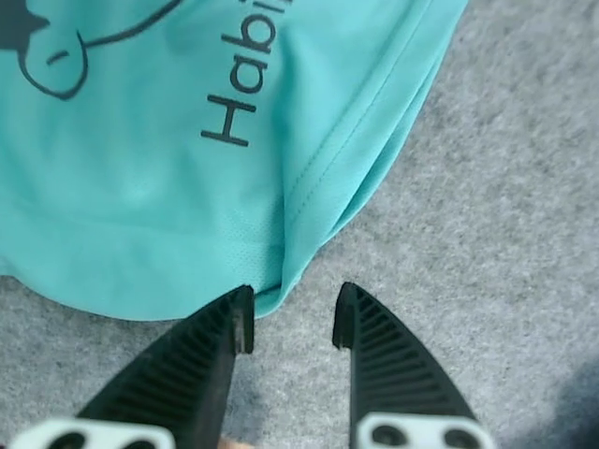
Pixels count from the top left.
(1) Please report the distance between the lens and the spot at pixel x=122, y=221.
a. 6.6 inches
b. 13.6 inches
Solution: a.
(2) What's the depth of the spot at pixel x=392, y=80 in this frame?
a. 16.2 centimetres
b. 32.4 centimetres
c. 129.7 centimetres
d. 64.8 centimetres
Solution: a.
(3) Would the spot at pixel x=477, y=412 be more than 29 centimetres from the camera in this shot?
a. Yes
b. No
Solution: b.
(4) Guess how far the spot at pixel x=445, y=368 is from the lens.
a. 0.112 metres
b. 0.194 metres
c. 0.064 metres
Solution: b.
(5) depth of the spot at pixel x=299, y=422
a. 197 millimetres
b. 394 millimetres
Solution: a.
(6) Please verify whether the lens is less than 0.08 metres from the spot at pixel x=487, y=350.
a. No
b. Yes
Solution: a.
